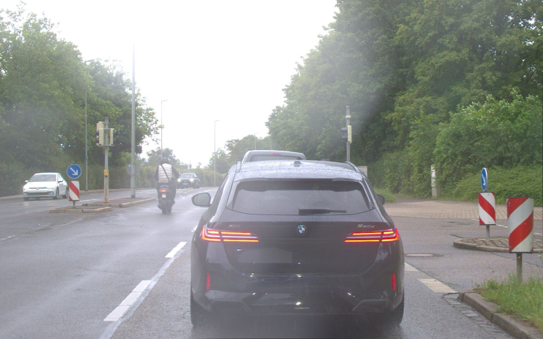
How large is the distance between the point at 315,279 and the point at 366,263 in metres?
0.43

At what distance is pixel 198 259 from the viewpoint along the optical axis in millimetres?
7570

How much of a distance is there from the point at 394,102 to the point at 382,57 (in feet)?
9.73

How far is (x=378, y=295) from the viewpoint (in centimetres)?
750

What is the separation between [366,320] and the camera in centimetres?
757

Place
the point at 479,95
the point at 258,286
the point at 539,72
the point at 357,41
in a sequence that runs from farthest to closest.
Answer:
the point at 357,41 > the point at 539,72 > the point at 479,95 > the point at 258,286

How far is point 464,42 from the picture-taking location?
4652cm

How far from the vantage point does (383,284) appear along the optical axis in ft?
24.6

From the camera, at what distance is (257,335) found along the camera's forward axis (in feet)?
24.5

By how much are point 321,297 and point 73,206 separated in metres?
22.1

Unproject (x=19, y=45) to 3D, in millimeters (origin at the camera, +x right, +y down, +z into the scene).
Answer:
(-17500, -8387, 67782)

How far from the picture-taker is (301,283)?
7.55 metres

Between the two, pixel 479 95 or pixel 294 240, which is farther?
pixel 479 95

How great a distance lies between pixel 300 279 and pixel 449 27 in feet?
138

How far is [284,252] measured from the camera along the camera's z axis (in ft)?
24.6

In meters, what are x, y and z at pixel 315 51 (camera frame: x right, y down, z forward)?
(3.43, -8.47, 72.20)

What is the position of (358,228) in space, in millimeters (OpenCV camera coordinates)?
(696, 484, 7598)

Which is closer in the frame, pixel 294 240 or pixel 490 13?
pixel 294 240

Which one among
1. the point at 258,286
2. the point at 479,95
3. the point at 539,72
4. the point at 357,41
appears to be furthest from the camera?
the point at 357,41

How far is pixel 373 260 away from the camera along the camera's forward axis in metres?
7.58

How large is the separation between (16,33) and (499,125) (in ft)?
138

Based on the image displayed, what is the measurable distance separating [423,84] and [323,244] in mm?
44942

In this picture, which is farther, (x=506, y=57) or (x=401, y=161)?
(x=401, y=161)
